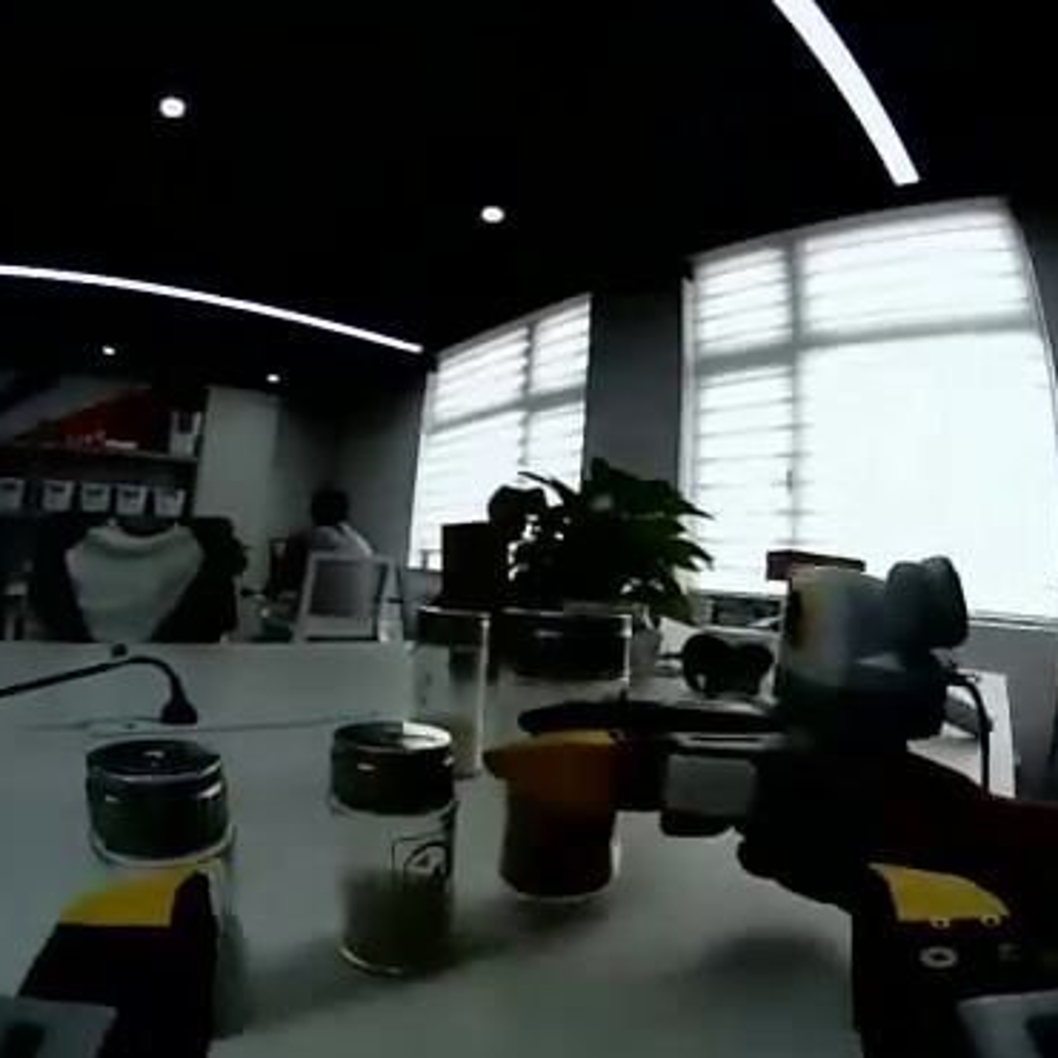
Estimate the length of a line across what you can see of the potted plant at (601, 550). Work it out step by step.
Physical span ≈ 37.1 cm
Edges: (499, 491), (687, 600)
Span in the image = √((687 - 499)² + (600 - 491)²) = 217 px
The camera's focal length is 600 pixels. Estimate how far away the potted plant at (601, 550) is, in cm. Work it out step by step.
Distance = focal length × physical span / span in the image = 600 × 37.1 / 217 = 102.6 cm
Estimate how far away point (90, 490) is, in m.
3.689
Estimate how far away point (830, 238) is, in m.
2.105
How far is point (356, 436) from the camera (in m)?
5.027
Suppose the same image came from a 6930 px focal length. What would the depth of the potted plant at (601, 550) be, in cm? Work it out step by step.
Distance = focal length × physical span / span in the image = 6930 × 37.1 / 217 = 1184.8 cm
